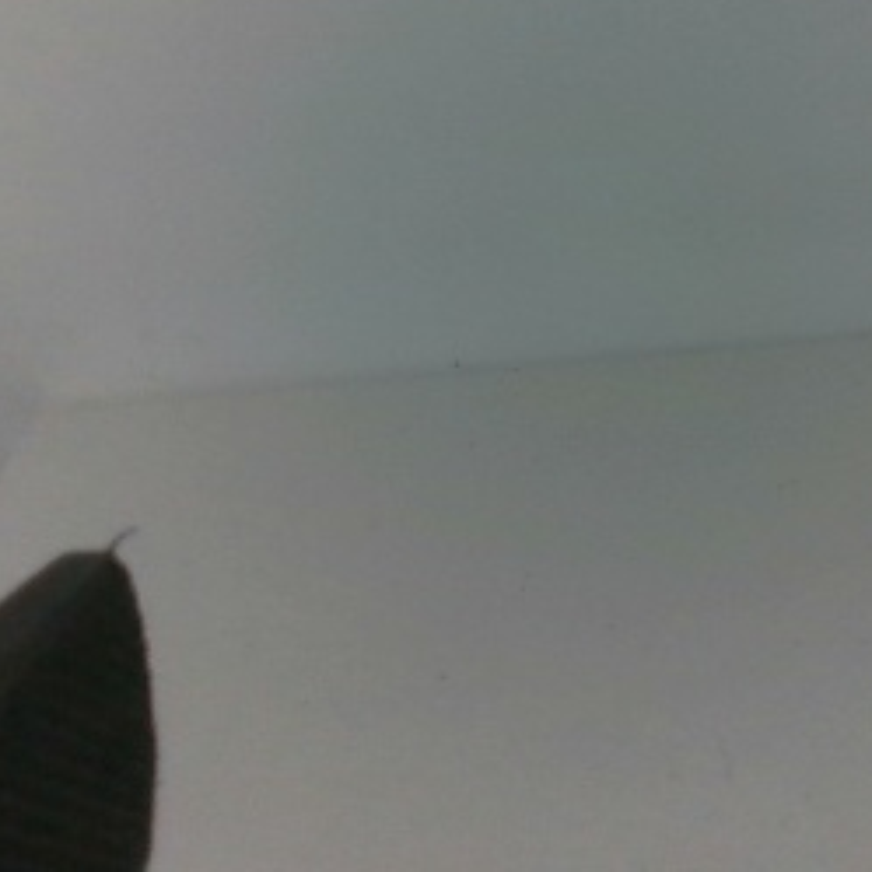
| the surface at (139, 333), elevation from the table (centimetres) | 2.6 |
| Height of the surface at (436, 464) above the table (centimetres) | 0.0 |
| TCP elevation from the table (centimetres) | 21.6 |
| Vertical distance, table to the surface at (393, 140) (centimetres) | 10.1 |
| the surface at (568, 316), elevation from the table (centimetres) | 1.7 |
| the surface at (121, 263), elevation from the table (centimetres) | 5.8 |
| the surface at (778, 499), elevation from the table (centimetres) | 0.0 |
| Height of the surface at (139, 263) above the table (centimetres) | 5.7 |
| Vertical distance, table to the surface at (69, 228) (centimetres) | 7.5 |
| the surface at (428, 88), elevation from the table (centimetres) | 12.1 |
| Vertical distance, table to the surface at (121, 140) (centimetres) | 11.0 |
